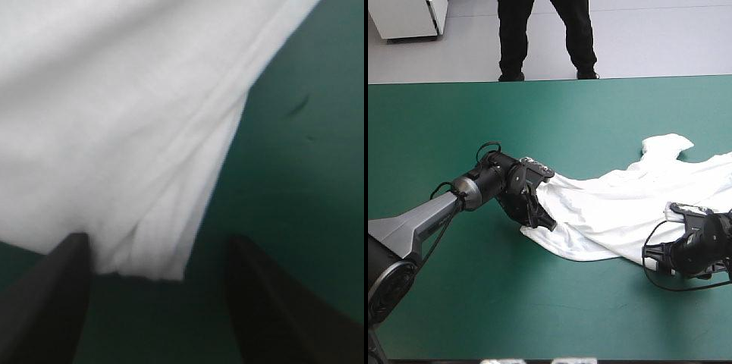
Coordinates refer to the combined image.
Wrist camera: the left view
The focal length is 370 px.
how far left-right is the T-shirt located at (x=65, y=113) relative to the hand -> left by 3cm
